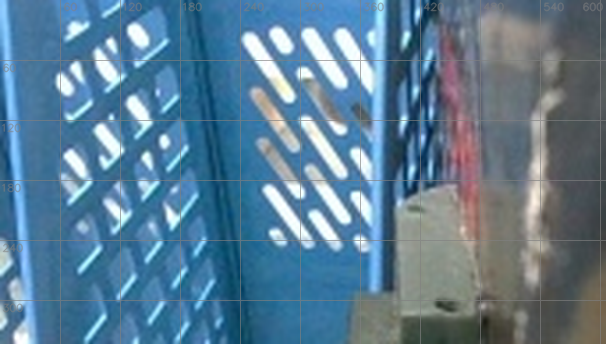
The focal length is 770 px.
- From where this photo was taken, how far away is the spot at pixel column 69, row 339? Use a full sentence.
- In this image, the depth of the spot at pixel column 69, row 339 is roughly 204 mm.
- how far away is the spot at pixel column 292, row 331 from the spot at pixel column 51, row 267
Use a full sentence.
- A string stretched from the spot at pixel column 51, row 267 to the spot at pixel column 292, row 331 would measure 139 mm.
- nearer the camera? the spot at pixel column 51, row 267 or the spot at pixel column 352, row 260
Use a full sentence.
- Looking at the spot at pixel column 51, row 267 and the spot at pixel column 352, row 260, the camera sits closer to the spot at pixel column 51, row 267.
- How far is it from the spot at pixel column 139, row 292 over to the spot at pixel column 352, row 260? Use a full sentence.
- A straight line from the spot at pixel column 139, row 292 to the spot at pixel column 352, row 260 would be 88 mm long.
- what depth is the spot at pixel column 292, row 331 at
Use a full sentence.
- The z-distance from the camera to the spot at pixel column 292, row 331 is 315 mm.
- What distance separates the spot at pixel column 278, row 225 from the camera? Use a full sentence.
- Along the camera's viewing axis, the spot at pixel column 278, row 225 is 293 mm out.
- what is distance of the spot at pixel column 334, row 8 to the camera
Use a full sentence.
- The camera sees the spot at pixel column 334, row 8 at a depth of 245 mm.
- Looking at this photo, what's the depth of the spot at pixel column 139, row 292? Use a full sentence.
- The depth of the spot at pixel column 139, row 292 is 236 mm.
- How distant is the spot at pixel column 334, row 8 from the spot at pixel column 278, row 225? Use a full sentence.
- Taking depth into account, the spot at pixel column 278, row 225 and the spot at pixel column 334, row 8 are 88 mm apart.
